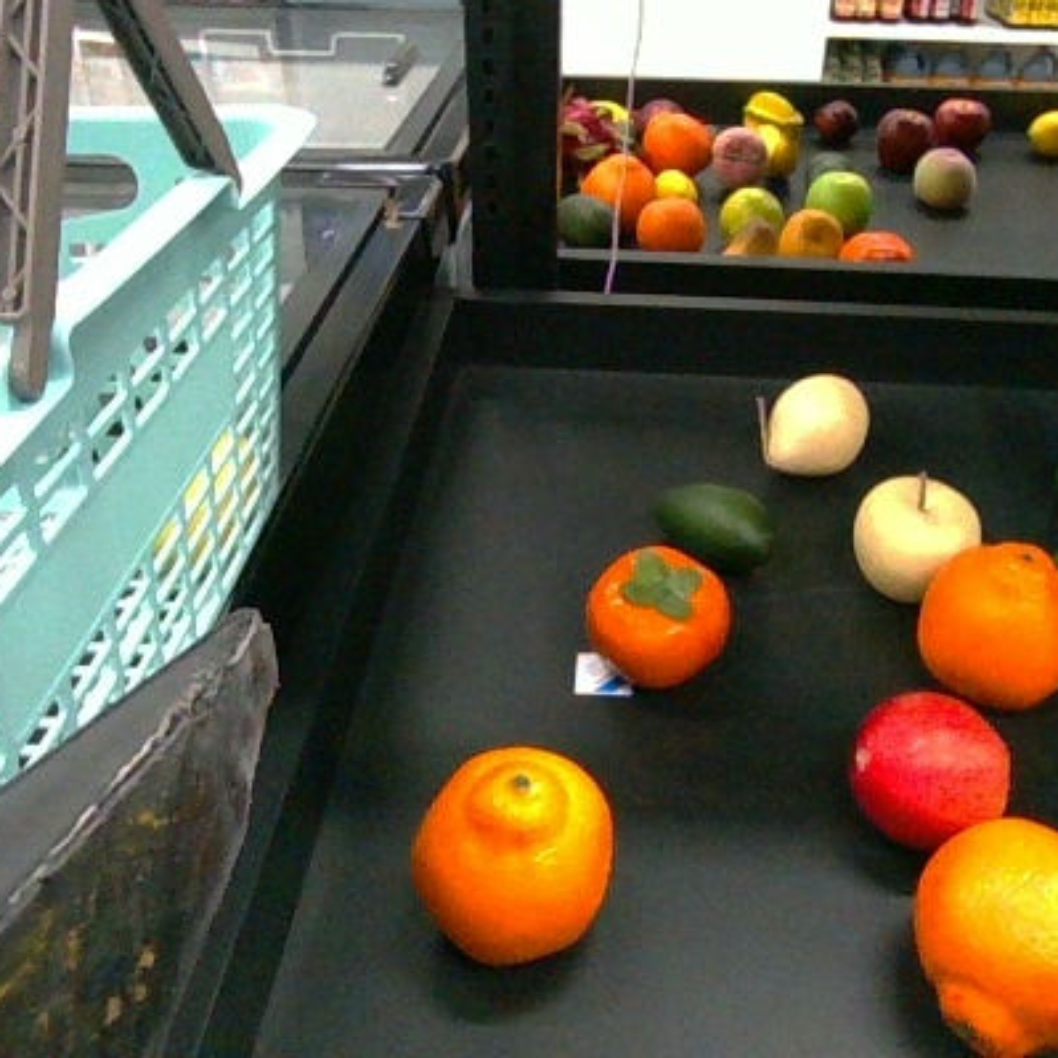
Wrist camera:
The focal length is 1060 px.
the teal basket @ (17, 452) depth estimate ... 0.24 metres
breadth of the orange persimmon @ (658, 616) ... 0.08 metres
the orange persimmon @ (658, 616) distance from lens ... 0.62 metres
